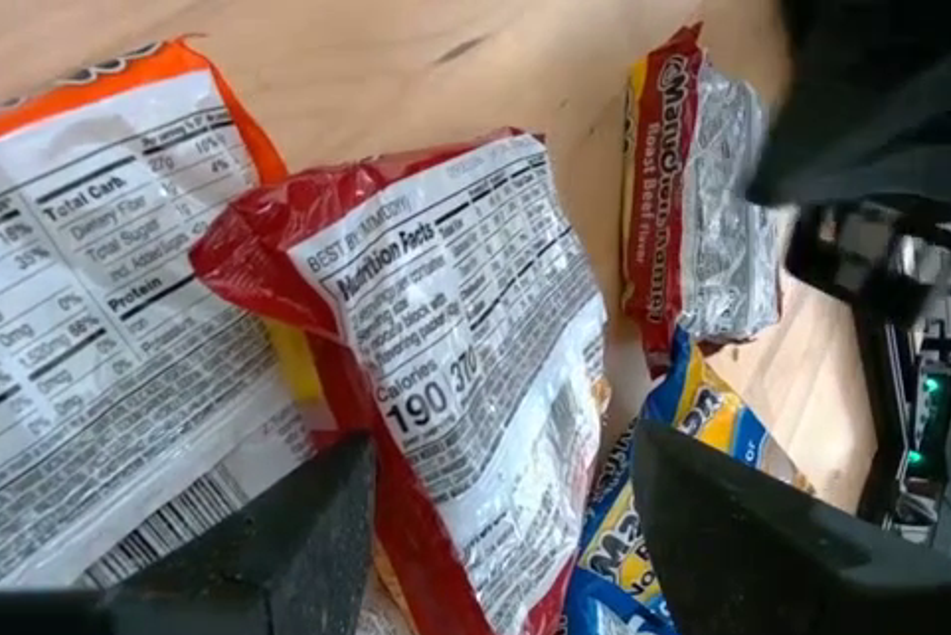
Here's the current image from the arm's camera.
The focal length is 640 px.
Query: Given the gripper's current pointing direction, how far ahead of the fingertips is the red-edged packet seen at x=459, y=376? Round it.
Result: about 2cm
